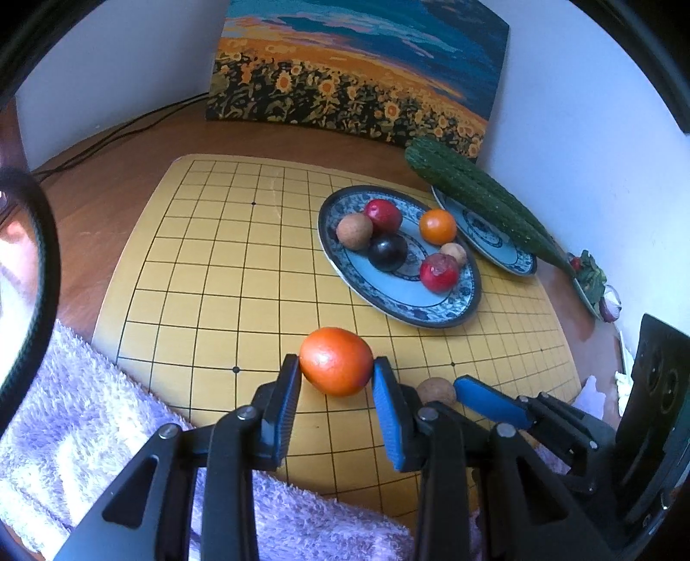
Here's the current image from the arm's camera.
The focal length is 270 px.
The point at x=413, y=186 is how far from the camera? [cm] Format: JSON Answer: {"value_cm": 30.8}
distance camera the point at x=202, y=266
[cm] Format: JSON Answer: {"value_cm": 15.6}
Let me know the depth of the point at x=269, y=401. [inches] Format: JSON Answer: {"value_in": 3.4}
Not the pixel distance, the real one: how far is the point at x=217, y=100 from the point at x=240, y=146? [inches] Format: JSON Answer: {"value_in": 4.5}
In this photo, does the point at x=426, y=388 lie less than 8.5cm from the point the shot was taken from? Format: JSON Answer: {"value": false}
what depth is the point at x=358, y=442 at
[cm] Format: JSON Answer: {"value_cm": 12.5}
